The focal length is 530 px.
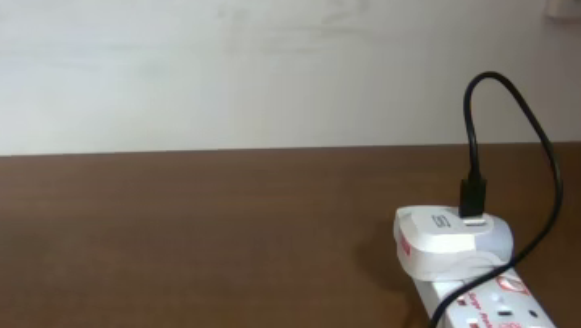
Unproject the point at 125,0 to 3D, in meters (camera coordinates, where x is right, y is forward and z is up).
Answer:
(-0.175, 0.547, 0.171)

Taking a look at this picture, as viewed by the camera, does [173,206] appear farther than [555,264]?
Yes

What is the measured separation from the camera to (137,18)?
55.5 cm

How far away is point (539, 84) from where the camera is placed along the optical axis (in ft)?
2.090

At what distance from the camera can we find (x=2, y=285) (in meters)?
0.376

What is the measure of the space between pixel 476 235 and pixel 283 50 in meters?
0.312

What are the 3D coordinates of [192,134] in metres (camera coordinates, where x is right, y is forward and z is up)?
(-0.117, 0.616, 0.034)

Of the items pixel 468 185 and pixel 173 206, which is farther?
pixel 173 206

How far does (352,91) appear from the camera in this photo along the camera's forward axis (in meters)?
0.616

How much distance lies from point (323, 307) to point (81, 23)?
0.396 metres

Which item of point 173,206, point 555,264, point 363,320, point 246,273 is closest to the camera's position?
point 363,320

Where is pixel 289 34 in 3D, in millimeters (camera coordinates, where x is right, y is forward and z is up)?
(-4, 582, 137)

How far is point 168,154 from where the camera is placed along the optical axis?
2.012ft

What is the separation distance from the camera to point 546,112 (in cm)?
65.2

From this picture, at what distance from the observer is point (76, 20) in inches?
21.57

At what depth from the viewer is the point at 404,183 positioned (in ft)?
1.839

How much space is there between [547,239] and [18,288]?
0.435 metres

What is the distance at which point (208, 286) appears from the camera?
39.0 cm

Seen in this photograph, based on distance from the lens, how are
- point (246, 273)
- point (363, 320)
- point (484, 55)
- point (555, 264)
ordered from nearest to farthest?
point (363, 320) < point (246, 273) < point (555, 264) < point (484, 55)

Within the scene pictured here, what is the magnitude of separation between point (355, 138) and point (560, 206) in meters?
0.220

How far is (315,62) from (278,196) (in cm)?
16.4

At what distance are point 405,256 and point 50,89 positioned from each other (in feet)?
1.415

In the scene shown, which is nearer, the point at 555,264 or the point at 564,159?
the point at 555,264
